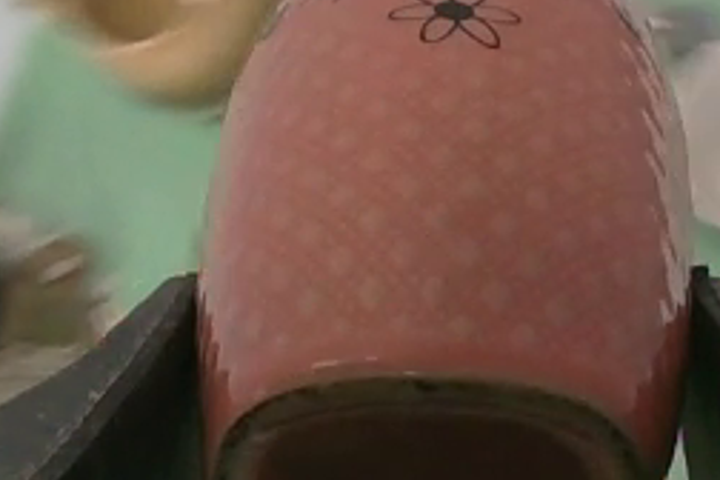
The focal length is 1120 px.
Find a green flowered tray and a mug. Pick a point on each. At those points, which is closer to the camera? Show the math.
Green flowered tray: at (95, 164), depth ≈ 54.6 cm
Mug: at (444, 258), depth ≈ 10.6 cm
Comparison: 10.6 < 54.6
Closer: mug
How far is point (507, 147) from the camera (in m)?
0.116
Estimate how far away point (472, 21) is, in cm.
13.1
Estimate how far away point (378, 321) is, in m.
0.103
